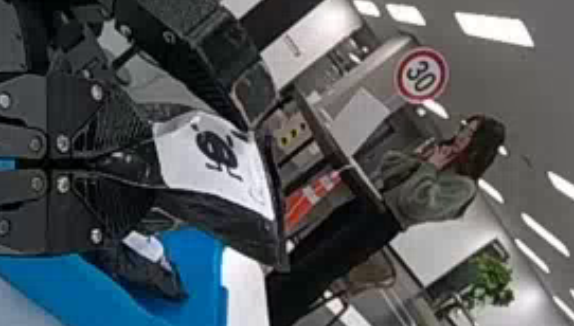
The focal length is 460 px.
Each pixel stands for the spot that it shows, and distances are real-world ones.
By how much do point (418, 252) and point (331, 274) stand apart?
5621mm

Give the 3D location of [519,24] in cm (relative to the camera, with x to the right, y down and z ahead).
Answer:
(187.4, -111.7, 363.4)

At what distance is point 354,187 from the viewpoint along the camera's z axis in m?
1.89

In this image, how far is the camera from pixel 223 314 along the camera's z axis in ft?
1.43

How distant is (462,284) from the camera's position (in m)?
7.21

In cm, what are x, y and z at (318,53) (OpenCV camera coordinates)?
(49.4, -168.9, 710.3)

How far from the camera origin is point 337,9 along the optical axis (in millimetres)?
6962

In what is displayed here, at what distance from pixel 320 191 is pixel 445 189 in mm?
1770

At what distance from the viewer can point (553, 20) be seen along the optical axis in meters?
3.23

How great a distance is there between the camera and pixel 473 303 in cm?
711.3

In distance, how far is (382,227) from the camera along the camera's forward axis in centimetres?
200.6

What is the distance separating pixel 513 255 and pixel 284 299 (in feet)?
20.82

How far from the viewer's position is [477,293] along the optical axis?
7.15 meters

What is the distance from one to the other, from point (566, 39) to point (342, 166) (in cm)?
250.5

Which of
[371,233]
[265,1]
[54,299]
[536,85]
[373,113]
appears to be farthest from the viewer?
[265,1]

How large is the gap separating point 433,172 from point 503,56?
8.862ft

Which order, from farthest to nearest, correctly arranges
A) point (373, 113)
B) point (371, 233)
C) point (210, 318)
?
point (371, 233), point (373, 113), point (210, 318)

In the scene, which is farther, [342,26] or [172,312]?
[342,26]

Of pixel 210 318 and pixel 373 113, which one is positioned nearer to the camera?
pixel 210 318

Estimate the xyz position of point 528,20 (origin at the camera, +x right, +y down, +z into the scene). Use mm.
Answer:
(1863, -1105, 3484)

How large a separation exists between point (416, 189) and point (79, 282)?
188.2 centimetres

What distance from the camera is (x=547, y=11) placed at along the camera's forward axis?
3.24 meters
